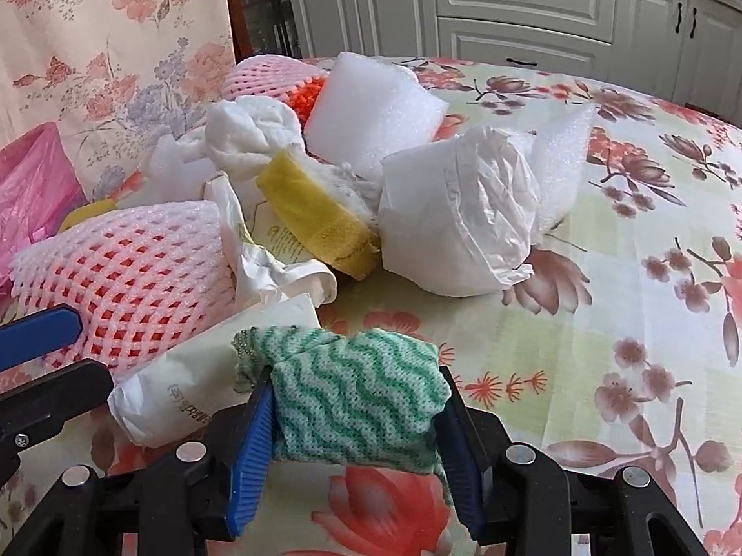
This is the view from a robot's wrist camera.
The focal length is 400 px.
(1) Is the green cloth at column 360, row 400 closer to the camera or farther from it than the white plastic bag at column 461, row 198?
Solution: closer
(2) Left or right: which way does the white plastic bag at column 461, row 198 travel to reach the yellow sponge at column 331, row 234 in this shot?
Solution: left
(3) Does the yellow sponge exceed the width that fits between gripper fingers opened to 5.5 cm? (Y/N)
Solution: N
